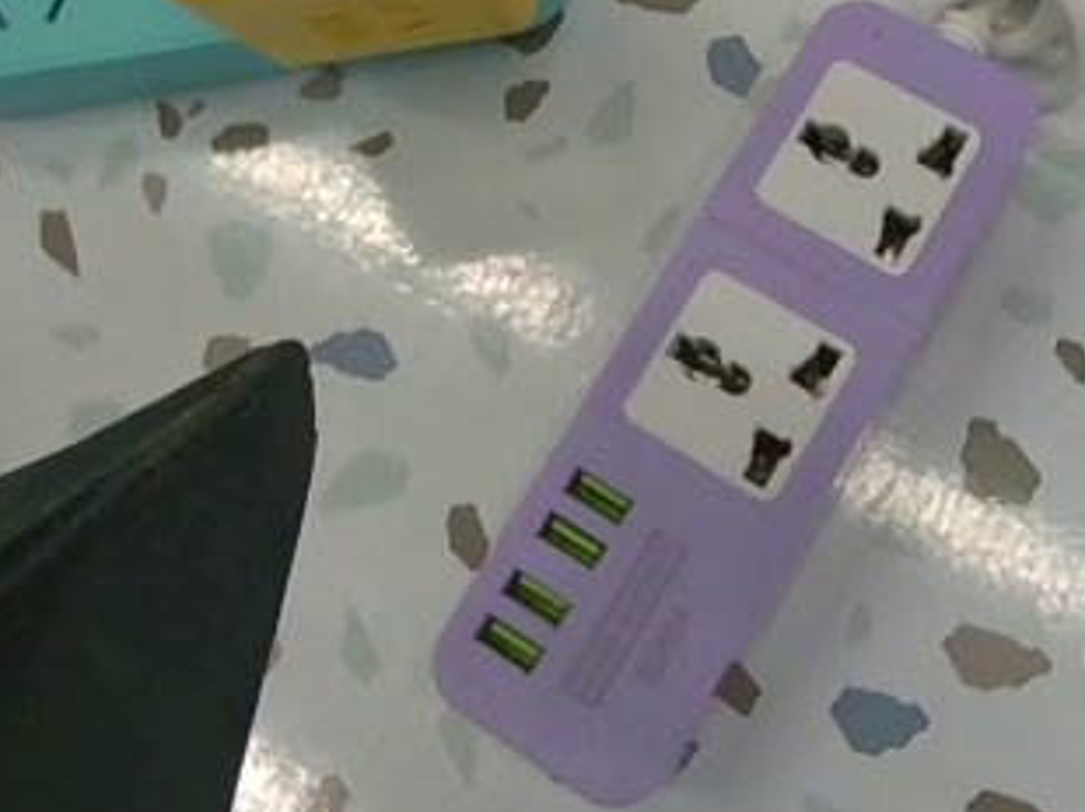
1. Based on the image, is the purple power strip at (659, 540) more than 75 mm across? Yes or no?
No.
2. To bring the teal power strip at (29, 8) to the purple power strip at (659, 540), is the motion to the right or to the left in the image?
Right.
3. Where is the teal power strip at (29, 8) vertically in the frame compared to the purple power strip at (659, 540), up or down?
Up.
